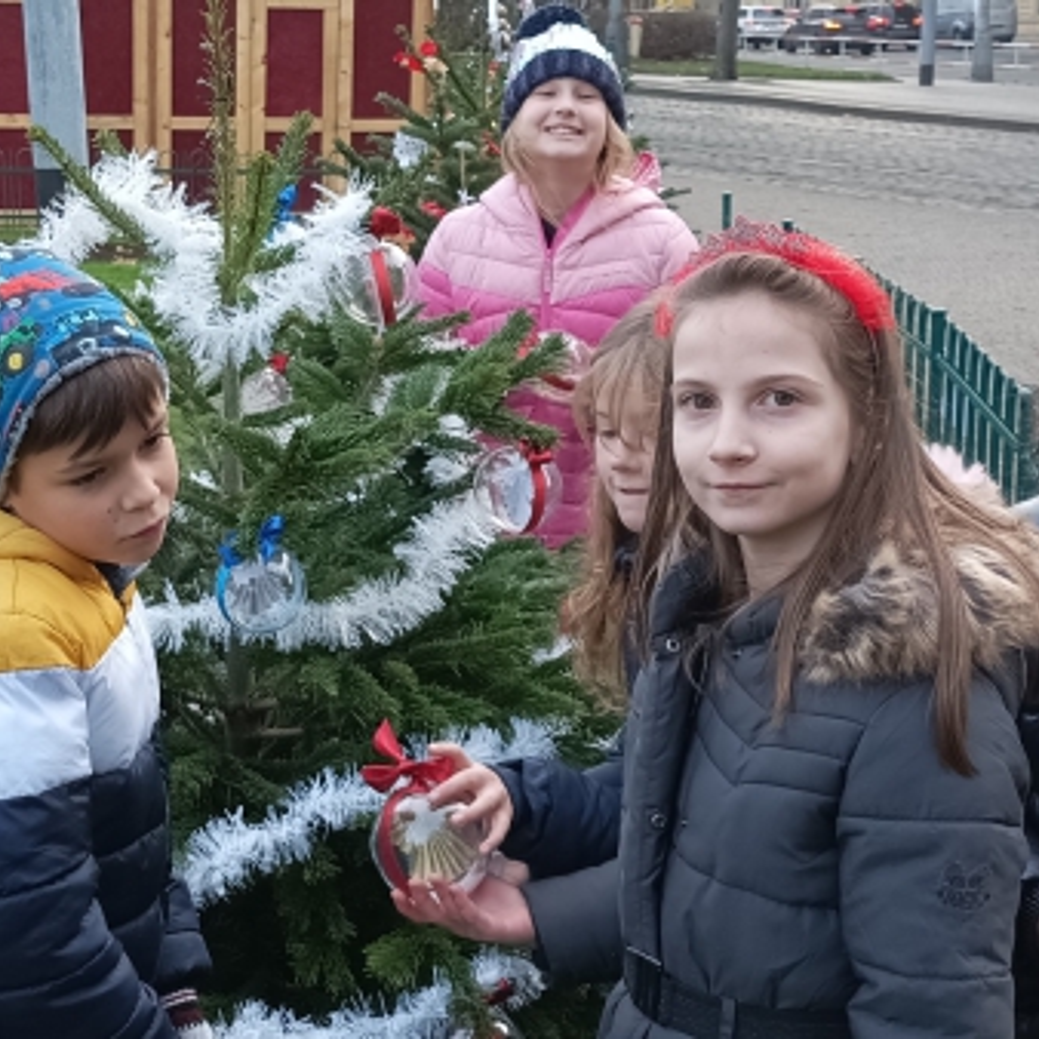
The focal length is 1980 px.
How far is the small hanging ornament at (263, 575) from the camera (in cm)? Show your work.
Edges: (270, 516), (270, 634)
Real span ≈ 18.2 cm
Span in the image = 634 - 516 = 118 px
Distance = focal length · real span / span in the image = 1980 · 18.2 / 118 = 305.4 cm
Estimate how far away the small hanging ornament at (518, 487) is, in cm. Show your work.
Edges: (519, 441), (519, 534)
Real span ≈ 16.8 cm
Span in the image = 534 - 441 = 93 px
Distance = focal length · real span / span in the image = 1980 · 16.8 / 93 = 357.7 cm
